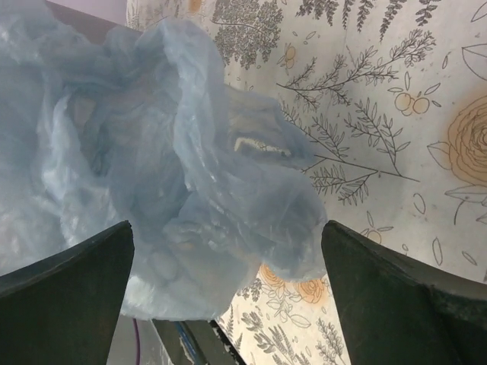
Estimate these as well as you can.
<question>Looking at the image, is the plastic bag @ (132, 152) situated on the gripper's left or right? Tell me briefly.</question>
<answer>Measured against the claw, the plastic bag @ (132, 152) lies left.</answer>
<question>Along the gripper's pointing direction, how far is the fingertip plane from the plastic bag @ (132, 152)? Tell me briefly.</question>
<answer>The approach-axis offset between the TCP and the plastic bag @ (132, 152) is 0.047 m.</answer>
